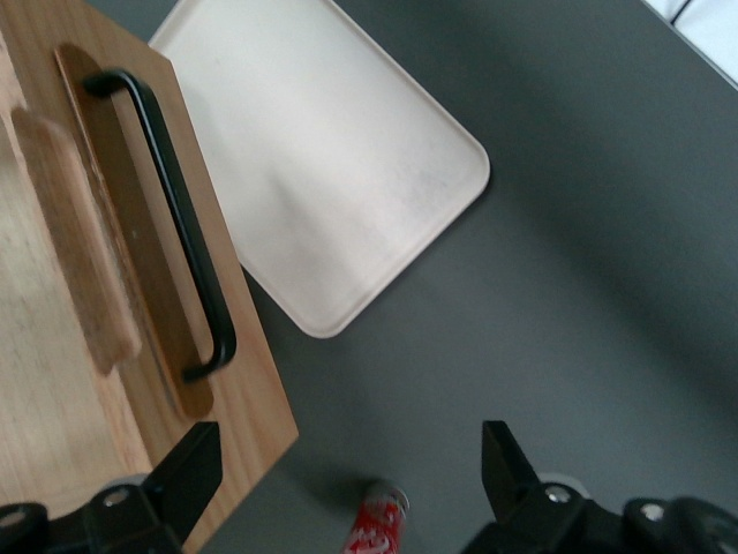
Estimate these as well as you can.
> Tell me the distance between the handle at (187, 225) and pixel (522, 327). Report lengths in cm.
34.6 cm
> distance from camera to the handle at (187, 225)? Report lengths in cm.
22.0 cm
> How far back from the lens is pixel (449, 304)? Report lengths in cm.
46.6 cm
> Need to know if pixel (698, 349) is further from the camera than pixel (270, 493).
no
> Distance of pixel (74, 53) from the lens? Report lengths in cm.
22.4 cm
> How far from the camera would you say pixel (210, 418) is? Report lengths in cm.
24.0 cm
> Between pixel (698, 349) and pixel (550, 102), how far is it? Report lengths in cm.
27.5 cm
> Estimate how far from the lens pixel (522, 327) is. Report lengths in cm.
45.2 cm
